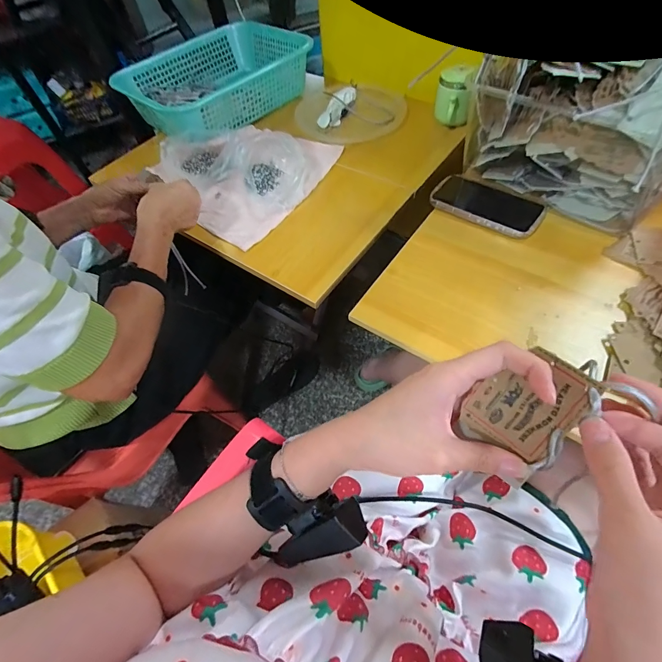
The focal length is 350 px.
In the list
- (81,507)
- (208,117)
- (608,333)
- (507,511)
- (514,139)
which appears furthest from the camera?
(208,117)

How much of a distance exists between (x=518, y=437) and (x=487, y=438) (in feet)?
0.061

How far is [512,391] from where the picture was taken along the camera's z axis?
0.732ft

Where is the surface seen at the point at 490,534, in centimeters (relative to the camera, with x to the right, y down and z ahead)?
(17.0, 21.6, 37.4)

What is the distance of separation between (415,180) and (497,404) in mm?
538

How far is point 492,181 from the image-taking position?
0.579 metres

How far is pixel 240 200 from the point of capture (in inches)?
25.76

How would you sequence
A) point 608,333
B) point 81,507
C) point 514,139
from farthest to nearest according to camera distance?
point 81,507 > point 514,139 > point 608,333

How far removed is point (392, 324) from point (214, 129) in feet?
1.916

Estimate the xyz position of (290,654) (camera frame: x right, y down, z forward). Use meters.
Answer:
(-0.025, 0.204, 0.221)

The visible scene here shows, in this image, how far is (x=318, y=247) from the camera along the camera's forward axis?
578 mm

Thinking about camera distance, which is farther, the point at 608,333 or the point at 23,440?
the point at 23,440

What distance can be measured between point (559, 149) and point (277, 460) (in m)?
0.518

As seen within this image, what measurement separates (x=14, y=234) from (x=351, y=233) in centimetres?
43.1

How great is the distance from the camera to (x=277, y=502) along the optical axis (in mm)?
249

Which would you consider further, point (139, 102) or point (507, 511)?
point (139, 102)

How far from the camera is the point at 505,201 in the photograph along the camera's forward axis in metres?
0.577

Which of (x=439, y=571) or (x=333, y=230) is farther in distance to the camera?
(x=333, y=230)

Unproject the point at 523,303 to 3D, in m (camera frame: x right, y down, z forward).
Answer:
(0.245, -0.035, 0.447)

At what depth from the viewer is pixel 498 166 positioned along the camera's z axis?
1.846 ft

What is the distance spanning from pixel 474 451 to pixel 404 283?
303mm

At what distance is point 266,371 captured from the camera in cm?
103.1

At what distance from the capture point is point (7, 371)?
310mm
